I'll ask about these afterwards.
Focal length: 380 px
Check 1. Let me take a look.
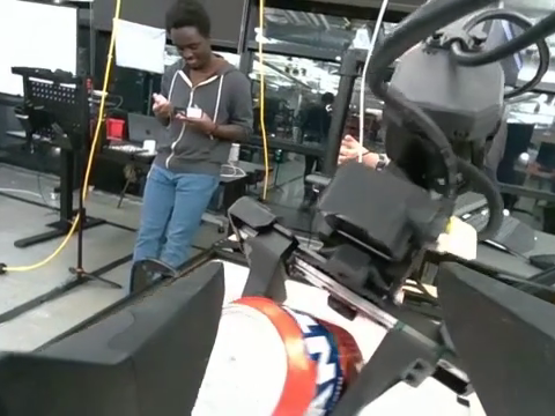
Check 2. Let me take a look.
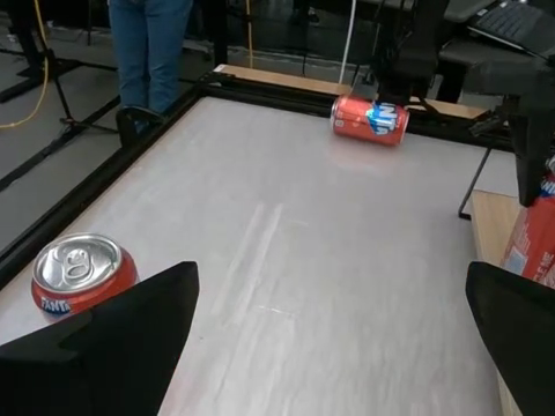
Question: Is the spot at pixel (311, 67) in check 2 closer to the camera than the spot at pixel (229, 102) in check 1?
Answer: no

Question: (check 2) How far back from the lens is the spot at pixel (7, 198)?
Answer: 171 centimeters

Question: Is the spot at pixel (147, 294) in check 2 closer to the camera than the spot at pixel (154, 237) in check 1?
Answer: yes

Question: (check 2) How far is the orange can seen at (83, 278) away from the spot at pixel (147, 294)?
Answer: 19 centimeters

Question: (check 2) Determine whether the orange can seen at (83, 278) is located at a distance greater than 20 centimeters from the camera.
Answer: yes

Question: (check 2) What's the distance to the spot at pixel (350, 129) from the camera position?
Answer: 61 centimeters

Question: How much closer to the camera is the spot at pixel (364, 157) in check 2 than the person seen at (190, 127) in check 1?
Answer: 117 centimeters

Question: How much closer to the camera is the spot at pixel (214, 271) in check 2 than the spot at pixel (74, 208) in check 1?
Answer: 250 centimeters

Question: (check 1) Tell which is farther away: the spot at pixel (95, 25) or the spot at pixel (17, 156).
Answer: the spot at pixel (17, 156)

